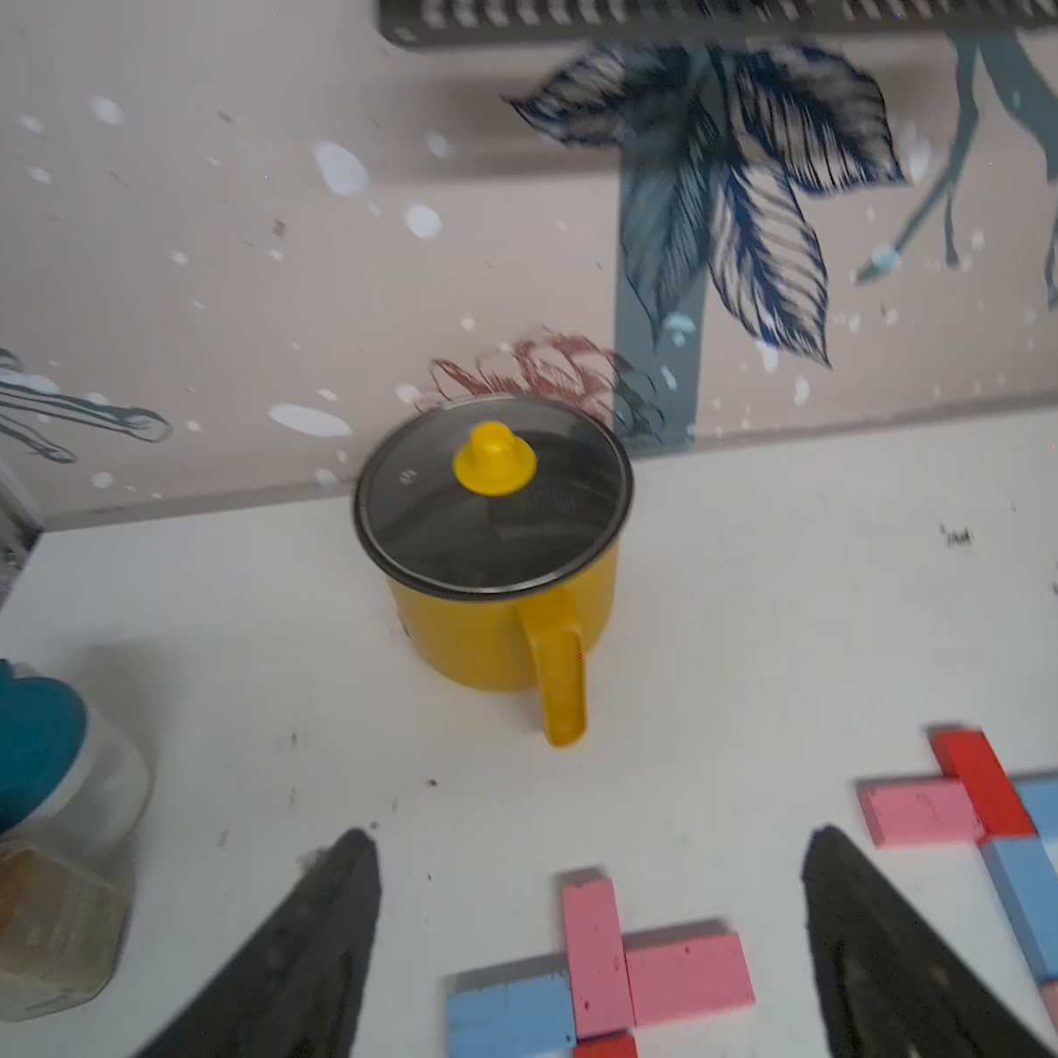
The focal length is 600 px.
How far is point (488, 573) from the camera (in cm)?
32.3
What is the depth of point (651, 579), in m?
0.478
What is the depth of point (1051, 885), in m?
0.325
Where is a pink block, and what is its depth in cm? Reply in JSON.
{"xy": [687, 979], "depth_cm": 29.5}
